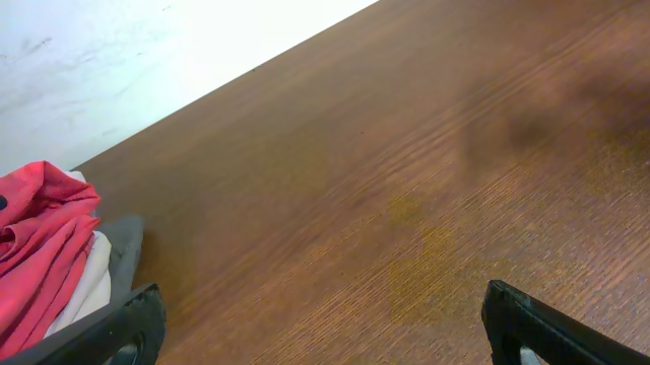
[request] You're trying to reach the cloth located at [91, 295]. Move left or right? Answer in a sentence.
[reply] I'd say left.
[request] 60 mm forward along the gripper axis — would that still leave it short of the cloth located at [91, 295]?
[reply] Yep
[request] Determine if the end effector, advanced 60 mm along its pointing direction, would still be short of the red garment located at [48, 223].
[reply] Yep
[request] lateral offset of the red garment from the gripper fingers in millimetres? Tell me briefly.
[reply] Just about 198 mm left.
